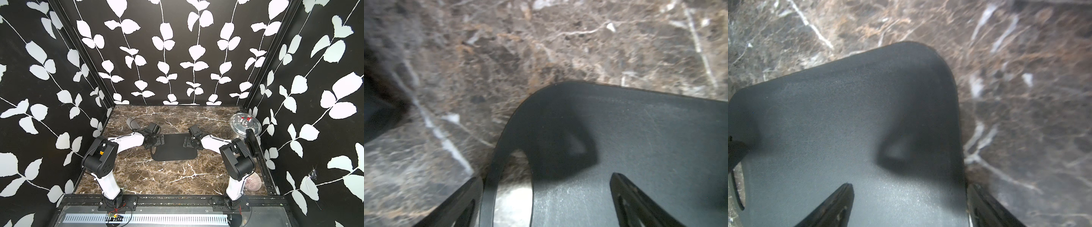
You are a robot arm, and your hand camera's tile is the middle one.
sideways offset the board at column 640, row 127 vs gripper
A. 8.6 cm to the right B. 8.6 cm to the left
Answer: A
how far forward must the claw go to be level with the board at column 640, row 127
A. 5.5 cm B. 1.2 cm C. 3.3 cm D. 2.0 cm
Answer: C
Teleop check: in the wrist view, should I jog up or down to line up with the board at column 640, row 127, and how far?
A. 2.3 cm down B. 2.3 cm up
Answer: B
